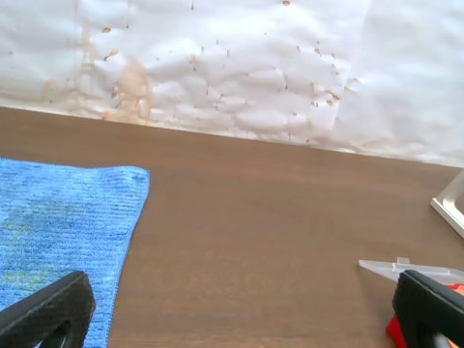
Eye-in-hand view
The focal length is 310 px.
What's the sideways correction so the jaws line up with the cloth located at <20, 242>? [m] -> With respect to the gripper tips, the lateral displacement of the cloth located at <20, 242> is 0.223 meters to the left.
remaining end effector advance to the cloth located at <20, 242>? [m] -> The along-axis distance from the fingertips to the cloth located at <20, 242> works out to 0.160 meters.
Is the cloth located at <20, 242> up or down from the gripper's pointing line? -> For pointing at the cloth located at <20, 242>, the required vertical shift in the gripper's own frame is down.
